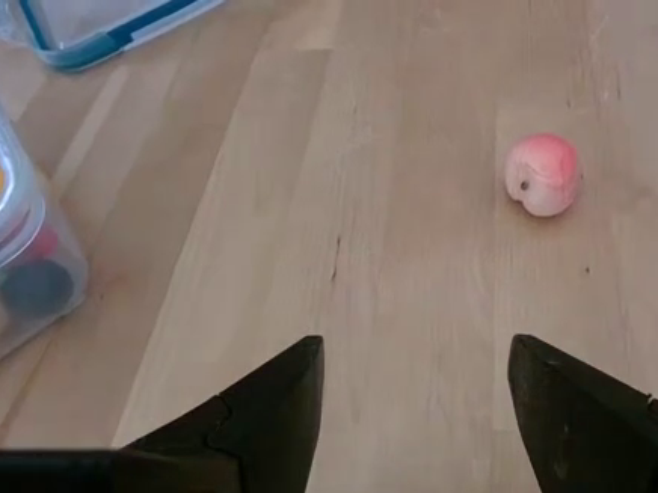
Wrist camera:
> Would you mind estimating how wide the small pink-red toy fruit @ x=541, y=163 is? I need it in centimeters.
Somewhere near 2.8 centimeters.
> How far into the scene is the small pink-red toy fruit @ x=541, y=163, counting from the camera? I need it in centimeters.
Somewhere near 19.0 centimeters.
